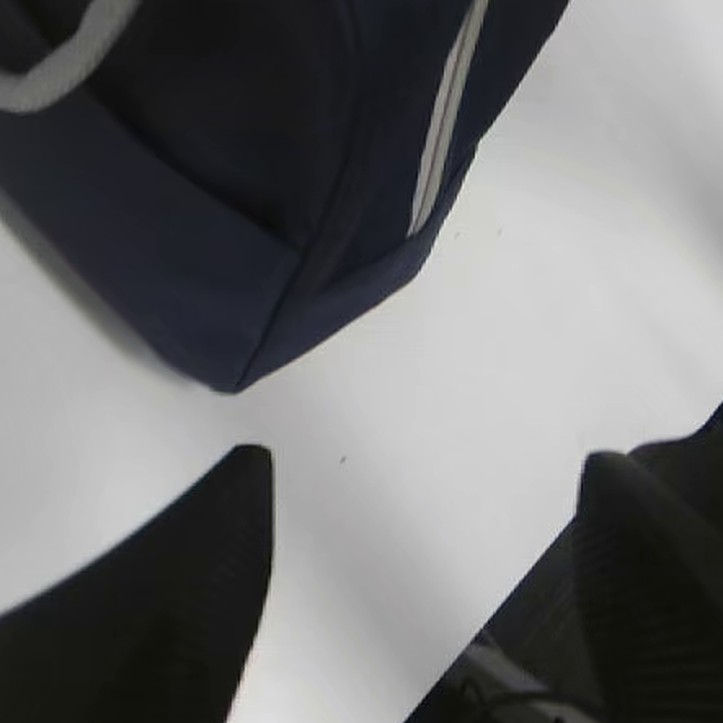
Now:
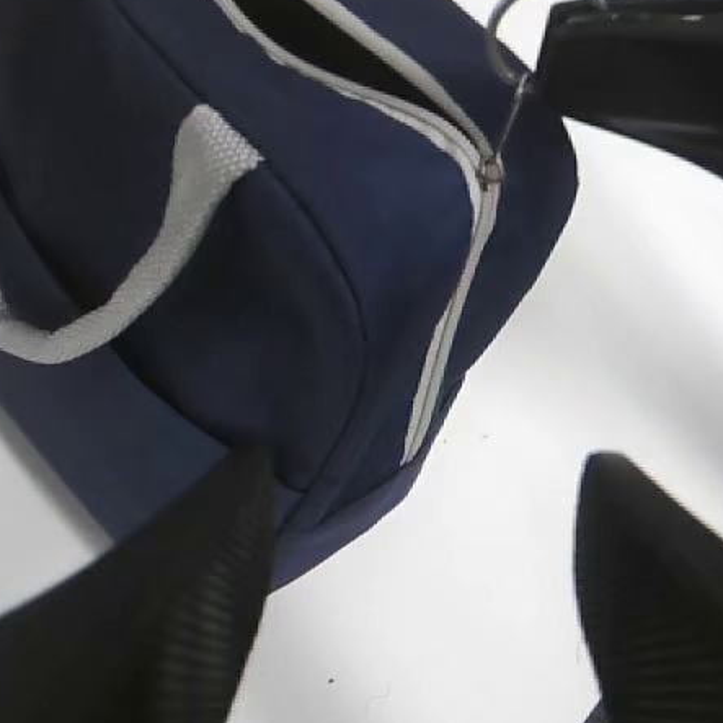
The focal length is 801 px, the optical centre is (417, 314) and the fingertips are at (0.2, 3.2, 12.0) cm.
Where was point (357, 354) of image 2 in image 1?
[351, 70]
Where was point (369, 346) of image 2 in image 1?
[364, 68]
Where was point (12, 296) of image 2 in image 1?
out of view
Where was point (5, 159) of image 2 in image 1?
out of view
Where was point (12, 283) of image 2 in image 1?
out of view
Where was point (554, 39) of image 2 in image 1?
out of view
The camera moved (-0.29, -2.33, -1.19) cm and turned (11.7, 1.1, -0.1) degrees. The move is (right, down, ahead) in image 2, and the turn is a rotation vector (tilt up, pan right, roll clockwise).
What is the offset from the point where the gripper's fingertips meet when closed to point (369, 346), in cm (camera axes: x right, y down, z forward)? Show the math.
In image 1: (364, 68)
Lens distortion: small
With the camera's turn undone = (364, 68) rotated by (-11.7, -1.1, 0.1) degrees = (351, 238)
Shift in y = 238 − 346 = -108 px
Pixels from centre = 238 − 314 = -76 px
Depth = (focal length × move down − pixels from centre × move ahead) ÷ shift = (801 × (-2.33) − (-76) × (-1.19)) ÷ (-108) = (-1866.33 − 90.44) ÷ (-108) = -1956.77 ÷ (-108) = 18.1 cm
Right of the camera = (x − centre x) × depth ÷ focal length = (369 − 417) × 18.1 ÷ 801 = -1.1 cm
Down from the camera = (y − centre y) × depth ÷ focal length = (346 − 314) × 18.1 ÷ 801 = 0.7 cm
Offset = (right, down, depth) − fingertips = (-1.1, 0.7, 18.1) − (0.2, 3.2, 12.0) = (-1.3, -2.5, 6.1) cm
Between the fingers? no
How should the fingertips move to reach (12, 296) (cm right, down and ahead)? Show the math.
In image 1: out of view, so can't triangulate
Depth by eye ≈ 26.0 cm
Right of the camera = (x − centre x) × depth ÷ focal length = (12 − 417) × 26.0 ÷ 801 = -13.1 cm
Down from the camera = (y − centre y) × depth ÷ focal length = (296 − 314) × 26.0 ÷ 801 = -0.6 cm
Offset = (right, down, depth) − fingertips = (-13.1, -0.6, 26.0) − (0.2, 3.2, 12.0) = (-13.3, -3.8, 14.0) cm
Between the fingers? no
